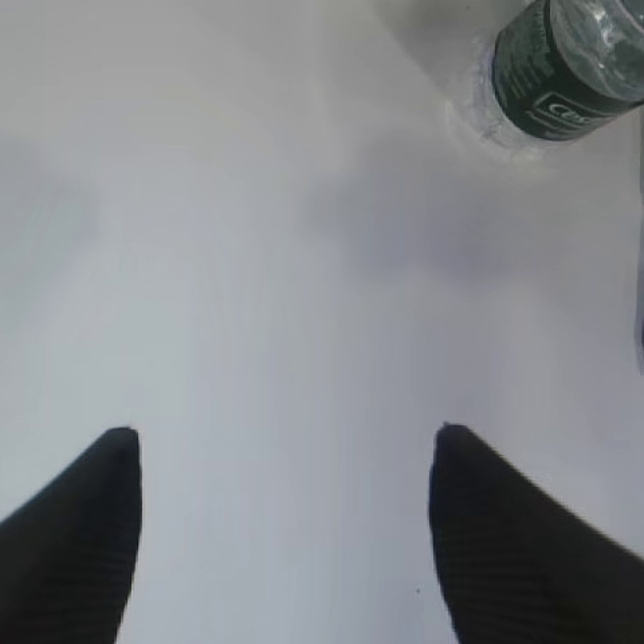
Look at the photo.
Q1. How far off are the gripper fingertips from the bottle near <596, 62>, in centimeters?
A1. 19.5 centimeters

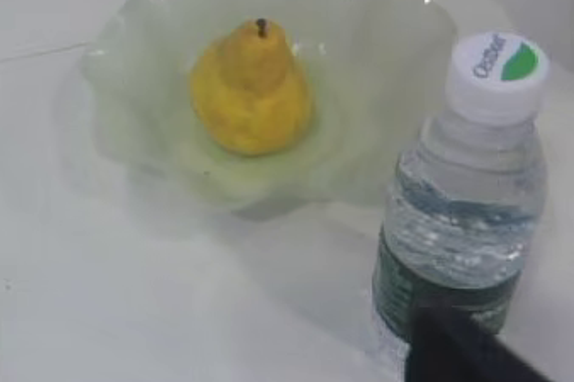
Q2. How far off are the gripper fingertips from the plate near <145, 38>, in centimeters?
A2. 41.9 centimeters

